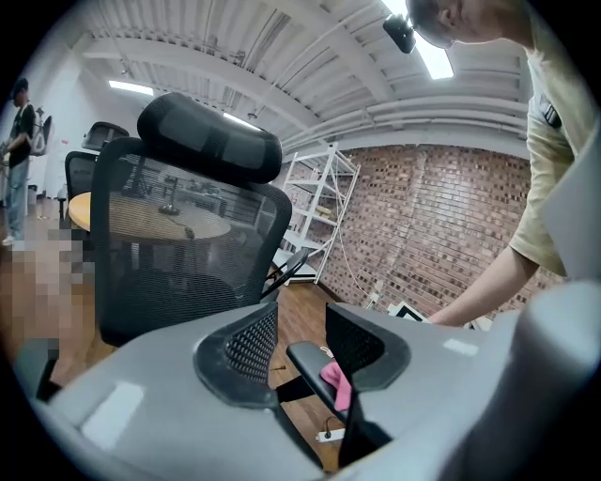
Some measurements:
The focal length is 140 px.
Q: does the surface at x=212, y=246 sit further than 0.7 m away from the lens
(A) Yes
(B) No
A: (B)
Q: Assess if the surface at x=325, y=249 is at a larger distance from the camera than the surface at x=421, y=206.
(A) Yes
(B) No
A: (A)
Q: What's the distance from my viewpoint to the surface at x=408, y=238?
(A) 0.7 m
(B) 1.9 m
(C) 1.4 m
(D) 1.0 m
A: (C)
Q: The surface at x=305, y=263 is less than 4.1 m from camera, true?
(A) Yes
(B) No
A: (A)
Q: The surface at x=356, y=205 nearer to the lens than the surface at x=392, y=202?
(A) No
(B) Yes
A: (A)
